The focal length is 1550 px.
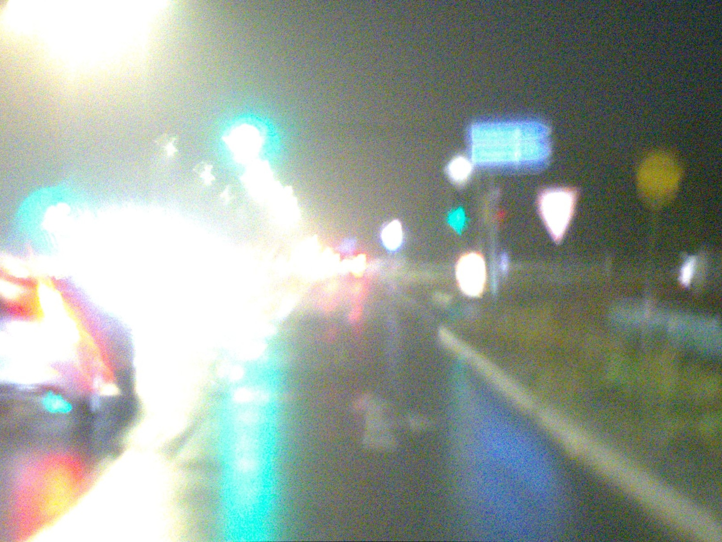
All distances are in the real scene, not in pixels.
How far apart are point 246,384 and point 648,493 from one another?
353 inches

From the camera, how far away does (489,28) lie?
48.3 m

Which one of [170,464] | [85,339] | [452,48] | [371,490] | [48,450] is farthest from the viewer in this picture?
[452,48]

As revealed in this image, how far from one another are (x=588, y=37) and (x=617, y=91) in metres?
1.90

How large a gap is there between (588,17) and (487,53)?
3285 mm

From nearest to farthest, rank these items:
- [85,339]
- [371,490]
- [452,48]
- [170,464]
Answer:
[371,490], [170,464], [85,339], [452,48]

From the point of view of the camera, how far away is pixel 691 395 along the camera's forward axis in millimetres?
13927

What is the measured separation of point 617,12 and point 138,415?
36.2 m

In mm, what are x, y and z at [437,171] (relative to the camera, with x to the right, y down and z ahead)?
(2522, -3229, 50563)

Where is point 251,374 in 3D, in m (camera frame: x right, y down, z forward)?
(-1.40, 1.30, 19.64)

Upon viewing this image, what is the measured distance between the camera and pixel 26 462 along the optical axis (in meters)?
12.4

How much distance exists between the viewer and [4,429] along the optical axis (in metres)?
13.1

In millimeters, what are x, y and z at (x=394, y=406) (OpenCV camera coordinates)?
(336, 1355, 15599)

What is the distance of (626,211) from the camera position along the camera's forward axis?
4856 centimetres

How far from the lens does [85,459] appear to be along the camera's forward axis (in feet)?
37.8

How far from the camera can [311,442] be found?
41.9 ft

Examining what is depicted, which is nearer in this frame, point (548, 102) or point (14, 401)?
point (14, 401)

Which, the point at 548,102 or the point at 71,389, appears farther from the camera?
the point at 548,102

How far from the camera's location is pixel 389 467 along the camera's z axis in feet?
36.7

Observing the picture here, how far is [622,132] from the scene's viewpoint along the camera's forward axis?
158 ft

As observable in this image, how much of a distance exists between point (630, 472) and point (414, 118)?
38.3m

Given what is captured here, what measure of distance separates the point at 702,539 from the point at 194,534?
2794 millimetres

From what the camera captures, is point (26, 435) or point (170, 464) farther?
point (26, 435)
